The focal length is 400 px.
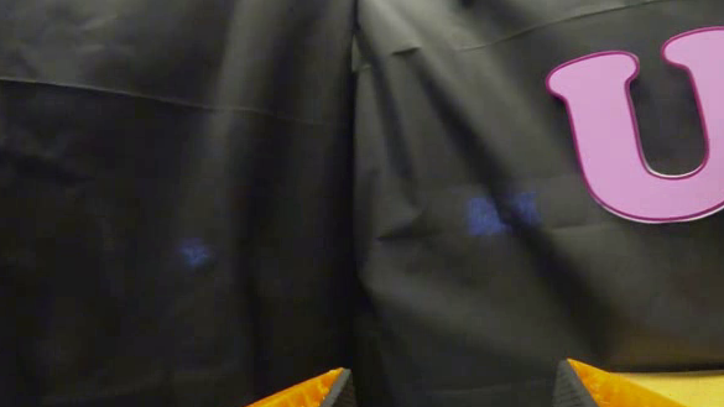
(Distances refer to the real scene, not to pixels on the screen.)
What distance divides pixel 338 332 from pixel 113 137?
1.581 ft

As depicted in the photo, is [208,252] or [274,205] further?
[274,205]

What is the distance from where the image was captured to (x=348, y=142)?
0.774 m

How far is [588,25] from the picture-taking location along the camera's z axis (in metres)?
0.517

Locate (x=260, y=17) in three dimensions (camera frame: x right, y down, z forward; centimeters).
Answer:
(-19.0, -35.0, 59.6)

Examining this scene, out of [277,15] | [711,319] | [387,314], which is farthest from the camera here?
[387,314]

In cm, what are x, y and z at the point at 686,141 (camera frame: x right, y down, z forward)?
(46.0, -10.3, 42.4)

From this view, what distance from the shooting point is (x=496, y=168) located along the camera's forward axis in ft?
2.127

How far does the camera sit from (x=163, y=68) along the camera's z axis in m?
0.453

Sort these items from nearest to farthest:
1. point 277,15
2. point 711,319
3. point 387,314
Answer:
point 711,319
point 277,15
point 387,314

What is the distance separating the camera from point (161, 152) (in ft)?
1.457

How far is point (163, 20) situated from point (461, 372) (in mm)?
821

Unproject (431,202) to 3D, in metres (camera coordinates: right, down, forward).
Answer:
(0.127, -0.002, 0.719)

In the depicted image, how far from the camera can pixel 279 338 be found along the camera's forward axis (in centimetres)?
53.9

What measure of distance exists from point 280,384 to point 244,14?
2.116 ft

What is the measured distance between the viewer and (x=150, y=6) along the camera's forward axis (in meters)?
0.432

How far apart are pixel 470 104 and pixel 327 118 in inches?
10.49

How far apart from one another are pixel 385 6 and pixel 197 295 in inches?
29.64

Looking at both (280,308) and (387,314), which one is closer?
(280,308)

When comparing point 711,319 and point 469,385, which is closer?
point 711,319

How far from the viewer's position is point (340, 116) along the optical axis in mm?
760

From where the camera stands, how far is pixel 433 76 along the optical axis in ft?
2.361

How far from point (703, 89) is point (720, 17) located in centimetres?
15.6
